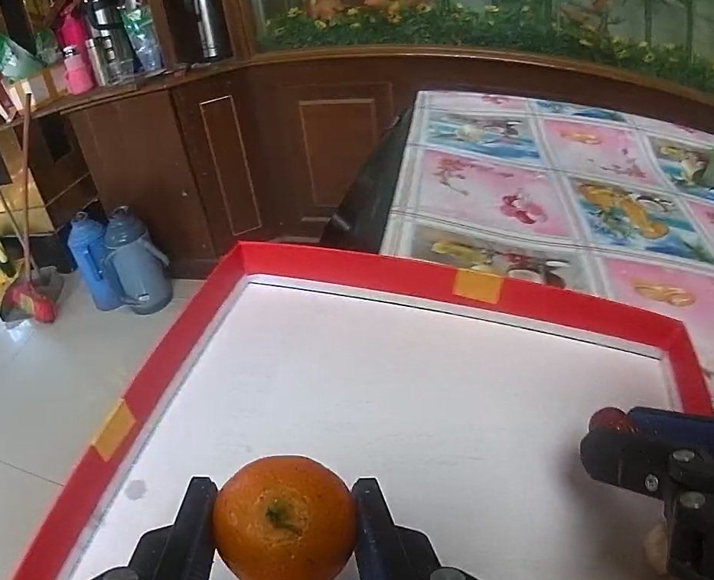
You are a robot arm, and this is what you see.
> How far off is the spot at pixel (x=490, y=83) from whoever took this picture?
1.174 m from the camera.
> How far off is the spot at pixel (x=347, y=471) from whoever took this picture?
0.176 m from the camera.
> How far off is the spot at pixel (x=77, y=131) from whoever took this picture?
1.310 m from the camera.
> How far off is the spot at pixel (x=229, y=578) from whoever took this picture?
0.137 m from the camera.
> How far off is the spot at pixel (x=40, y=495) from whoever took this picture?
0.938 m from the camera.
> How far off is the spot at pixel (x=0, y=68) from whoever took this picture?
1.183 m from the camera.
